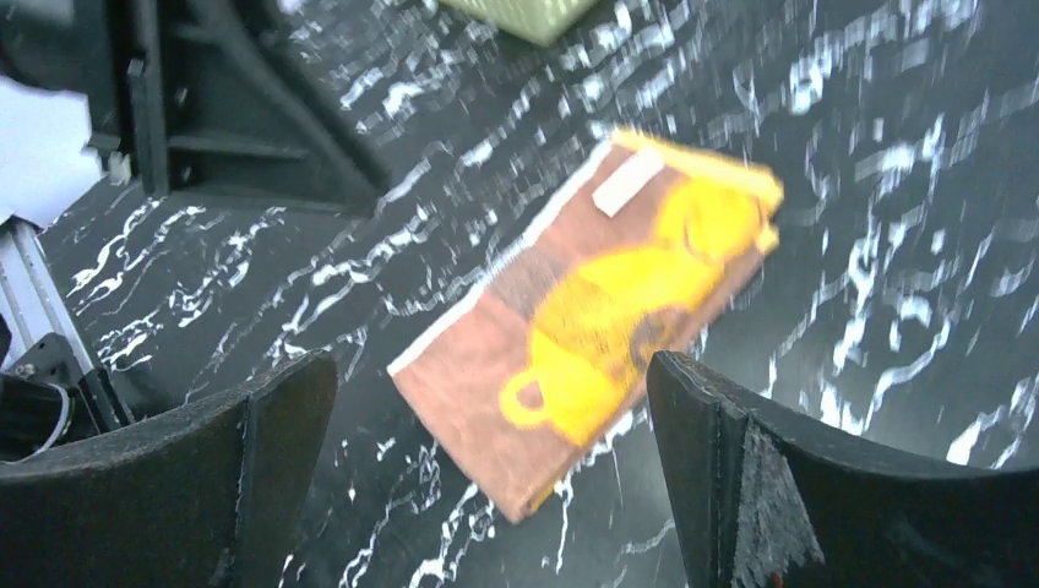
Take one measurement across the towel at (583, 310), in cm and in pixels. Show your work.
Physical size: about 25.7 cm
Edge pixels: (448, 452), (728, 159)
Size in the image = sqrt((728 - 448)^2 + (452 - 159)^2) = 405 px
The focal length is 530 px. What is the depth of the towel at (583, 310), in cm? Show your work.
Depth = focal length * physical size / size in the image = 530 * 25.7 / 405 = 33.6 cm
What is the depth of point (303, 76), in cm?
23.3
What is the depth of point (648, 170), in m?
0.357
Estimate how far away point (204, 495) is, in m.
0.084
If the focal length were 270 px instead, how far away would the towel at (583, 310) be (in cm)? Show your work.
Depth = focal length * physical size / size in the image = 270 * 25.7 / 405 = 17.1 cm
